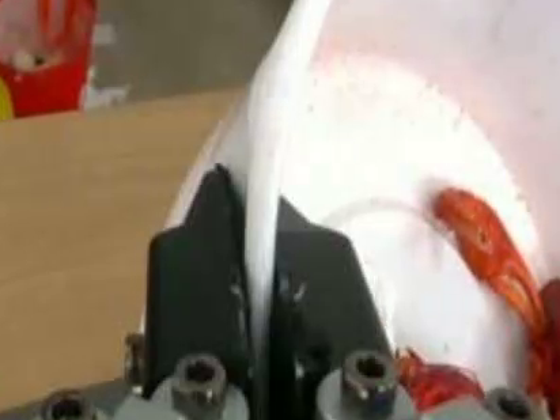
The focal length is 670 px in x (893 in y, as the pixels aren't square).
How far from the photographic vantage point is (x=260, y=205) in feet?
0.39

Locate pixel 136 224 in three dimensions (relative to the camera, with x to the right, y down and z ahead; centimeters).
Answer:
(-14.7, 1.1, 66.6)

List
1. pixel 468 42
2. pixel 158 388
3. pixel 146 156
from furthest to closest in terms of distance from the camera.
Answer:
pixel 146 156 > pixel 468 42 > pixel 158 388

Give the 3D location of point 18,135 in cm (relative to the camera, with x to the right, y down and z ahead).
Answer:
(-27.6, -6.0, 66.7)

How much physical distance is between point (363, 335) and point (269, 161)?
0.03 meters

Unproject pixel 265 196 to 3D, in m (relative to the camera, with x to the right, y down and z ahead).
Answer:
(-0.003, -0.002, 0.120)

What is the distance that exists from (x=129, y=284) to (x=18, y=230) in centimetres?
11.6

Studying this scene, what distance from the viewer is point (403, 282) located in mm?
224

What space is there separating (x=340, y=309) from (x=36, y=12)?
5.122 ft

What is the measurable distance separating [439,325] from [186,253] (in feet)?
0.44

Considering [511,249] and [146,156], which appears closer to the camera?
[511,249]

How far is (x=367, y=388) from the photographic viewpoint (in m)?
0.09

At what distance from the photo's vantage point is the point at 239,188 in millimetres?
130

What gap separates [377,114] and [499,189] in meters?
0.06

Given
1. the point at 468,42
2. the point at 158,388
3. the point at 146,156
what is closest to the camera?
the point at 158,388

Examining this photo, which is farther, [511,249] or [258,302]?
[511,249]

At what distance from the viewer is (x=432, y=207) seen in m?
0.23

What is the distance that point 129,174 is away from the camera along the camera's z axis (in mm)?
699

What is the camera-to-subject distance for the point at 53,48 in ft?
5.11

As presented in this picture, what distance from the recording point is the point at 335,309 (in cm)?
11.0

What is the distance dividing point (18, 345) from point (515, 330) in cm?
44.4

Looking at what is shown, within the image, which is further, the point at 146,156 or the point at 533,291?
the point at 146,156

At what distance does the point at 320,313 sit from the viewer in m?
0.11
